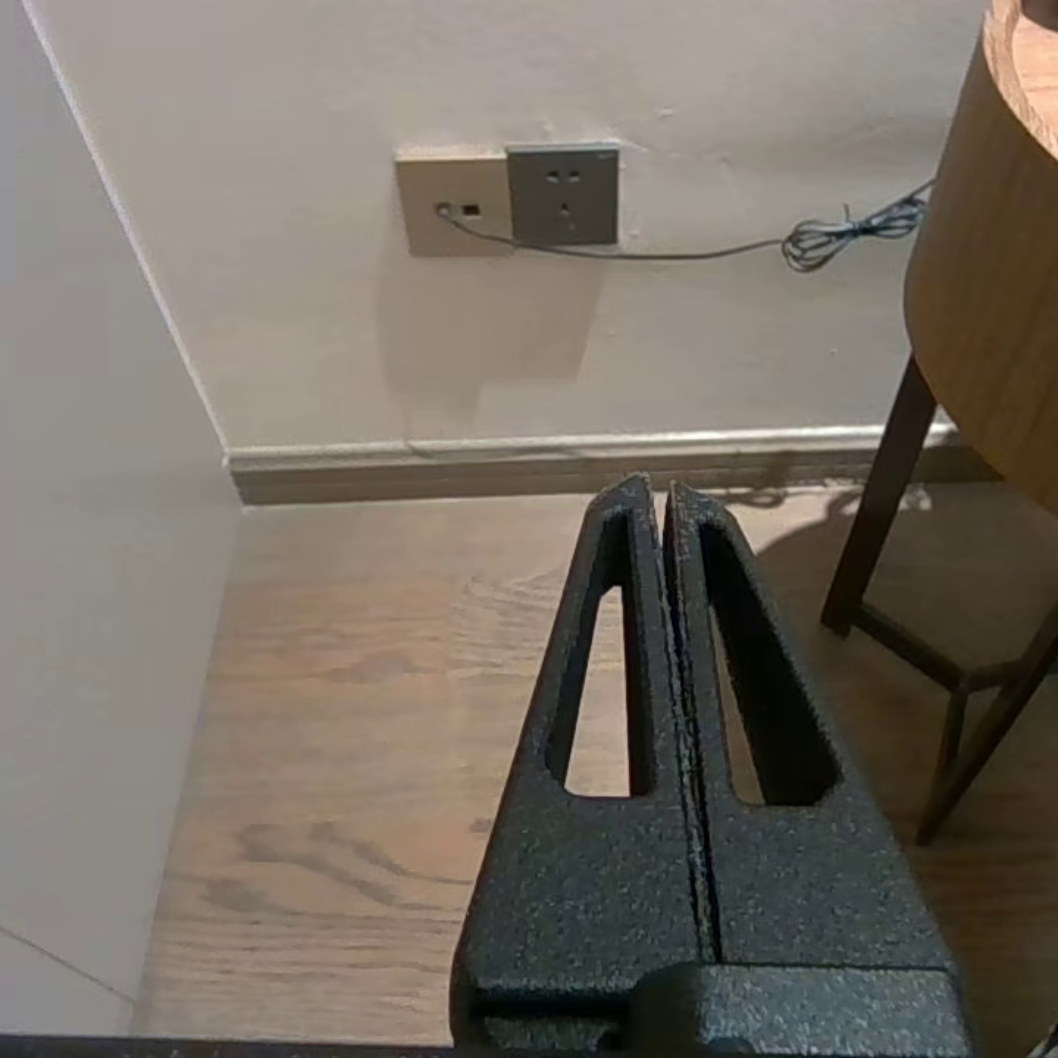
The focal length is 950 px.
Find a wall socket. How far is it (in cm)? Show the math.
Position in the image: (537, 193)
Endpoints: (401, 208), (618, 193)
Apparent size = √((618 − 401)² + (208 − 193)²) = 218 px
Actual size ≈ 17.5 cm
Distance = focal length × actual size ÷ apparent size = 950 × 17.5 ÷ 218 = 76.3 cm
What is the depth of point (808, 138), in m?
0.732
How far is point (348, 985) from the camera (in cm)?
73.8
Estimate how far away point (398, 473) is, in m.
1.024
